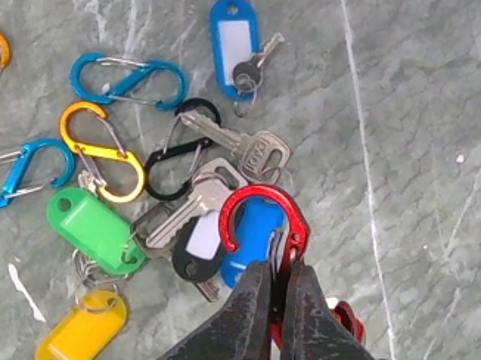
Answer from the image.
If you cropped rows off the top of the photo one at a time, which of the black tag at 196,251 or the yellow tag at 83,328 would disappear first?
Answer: the black tag
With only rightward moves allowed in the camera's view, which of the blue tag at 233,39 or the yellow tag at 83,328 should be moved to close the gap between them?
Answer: the yellow tag
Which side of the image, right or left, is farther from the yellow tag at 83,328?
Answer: right
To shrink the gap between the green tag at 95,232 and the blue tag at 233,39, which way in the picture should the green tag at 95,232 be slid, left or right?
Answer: right
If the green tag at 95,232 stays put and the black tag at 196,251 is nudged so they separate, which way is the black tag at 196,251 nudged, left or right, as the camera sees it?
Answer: right
